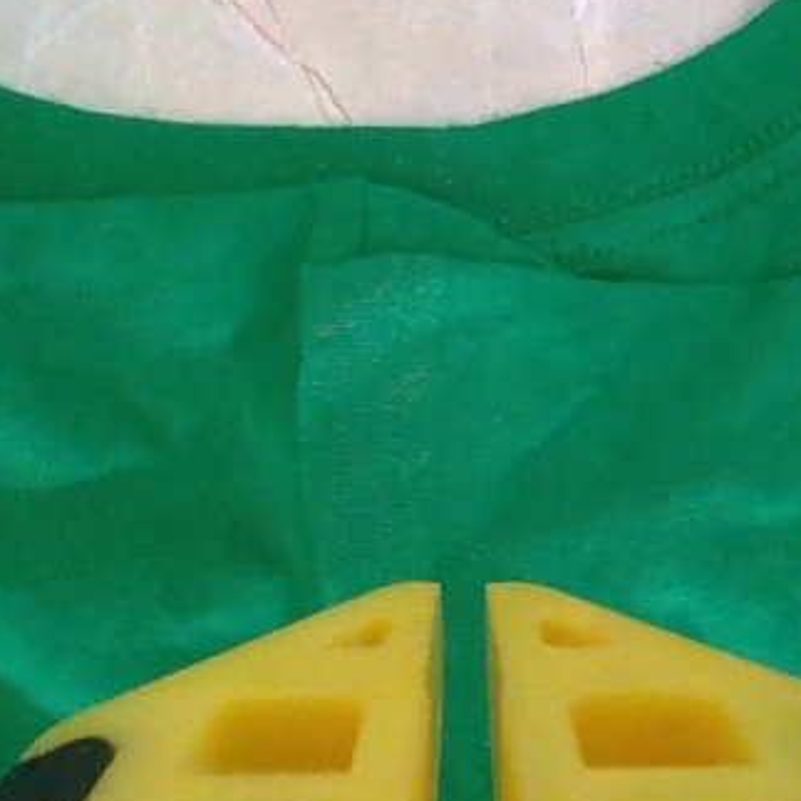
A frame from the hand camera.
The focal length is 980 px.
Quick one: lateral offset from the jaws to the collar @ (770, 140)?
53 millimeters right, more or less.

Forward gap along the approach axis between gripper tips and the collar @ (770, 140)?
Approximately 90 millimeters.

